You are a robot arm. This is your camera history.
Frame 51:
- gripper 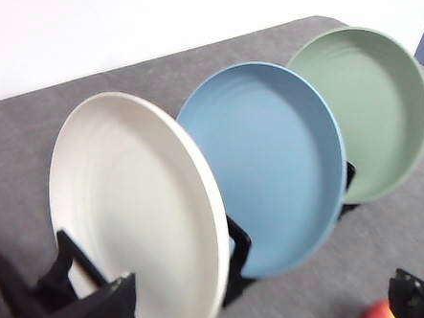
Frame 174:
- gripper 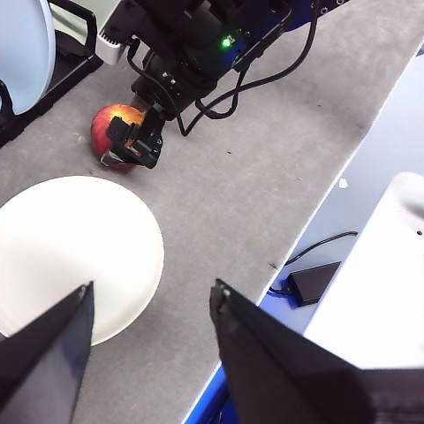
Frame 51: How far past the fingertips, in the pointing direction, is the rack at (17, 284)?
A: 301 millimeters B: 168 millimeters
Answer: B
